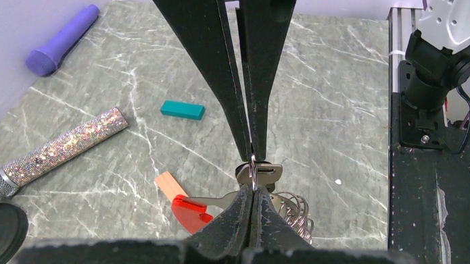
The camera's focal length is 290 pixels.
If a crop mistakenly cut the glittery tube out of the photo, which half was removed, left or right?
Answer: left
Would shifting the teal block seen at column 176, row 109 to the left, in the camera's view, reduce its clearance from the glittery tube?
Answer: yes
